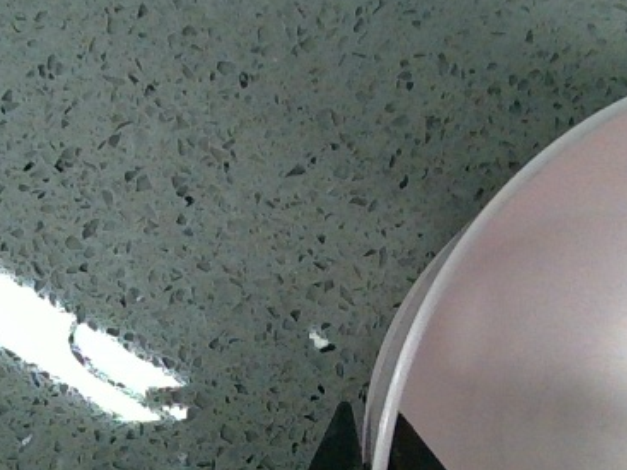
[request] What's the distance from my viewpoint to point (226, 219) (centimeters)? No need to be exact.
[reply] 13cm
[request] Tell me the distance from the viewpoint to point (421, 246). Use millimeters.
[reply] 133mm
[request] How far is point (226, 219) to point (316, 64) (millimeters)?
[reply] 35mm
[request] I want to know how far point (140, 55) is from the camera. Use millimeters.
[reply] 131mm
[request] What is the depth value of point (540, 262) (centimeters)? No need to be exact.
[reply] 13cm
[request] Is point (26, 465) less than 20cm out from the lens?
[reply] yes
